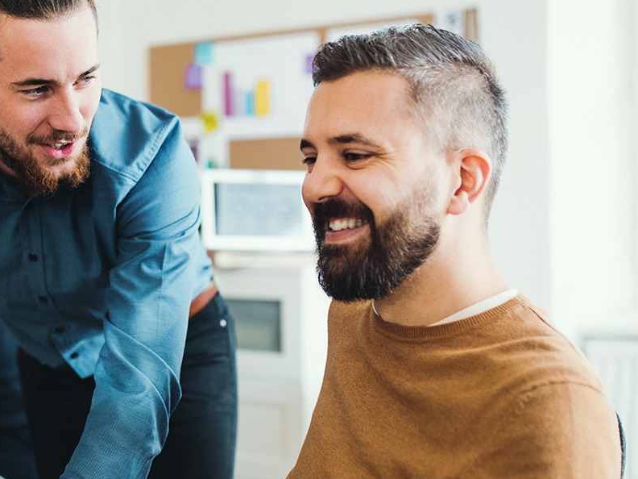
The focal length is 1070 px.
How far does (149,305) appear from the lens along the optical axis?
127 centimetres

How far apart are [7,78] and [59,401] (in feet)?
2.08

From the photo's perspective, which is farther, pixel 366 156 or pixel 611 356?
pixel 611 356

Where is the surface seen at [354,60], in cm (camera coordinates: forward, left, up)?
(108, -3, 18)

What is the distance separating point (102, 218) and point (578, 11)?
2.00 meters

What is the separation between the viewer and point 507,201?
9.71ft

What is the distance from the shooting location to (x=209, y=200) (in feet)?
9.38

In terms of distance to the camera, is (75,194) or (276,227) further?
(276,227)

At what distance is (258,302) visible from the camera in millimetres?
2796

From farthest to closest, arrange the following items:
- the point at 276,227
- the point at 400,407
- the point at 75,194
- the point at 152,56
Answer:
the point at 152,56 > the point at 276,227 > the point at 75,194 > the point at 400,407

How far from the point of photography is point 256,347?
9.21 ft

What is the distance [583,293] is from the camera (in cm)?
309

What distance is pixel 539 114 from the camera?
2.92m

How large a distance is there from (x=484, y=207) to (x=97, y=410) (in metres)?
0.46

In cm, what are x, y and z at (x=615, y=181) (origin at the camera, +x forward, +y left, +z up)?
(321, -84, 17)

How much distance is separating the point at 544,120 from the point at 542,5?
30 centimetres

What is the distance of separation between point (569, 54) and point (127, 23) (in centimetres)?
143

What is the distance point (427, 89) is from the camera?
3.48 ft

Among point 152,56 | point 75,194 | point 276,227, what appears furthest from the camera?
point 152,56

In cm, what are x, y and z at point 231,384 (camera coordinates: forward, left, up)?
(176, 15, -24)

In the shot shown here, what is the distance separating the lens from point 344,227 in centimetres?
109

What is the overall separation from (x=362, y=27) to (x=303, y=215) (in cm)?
61

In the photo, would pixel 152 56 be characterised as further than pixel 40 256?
Yes
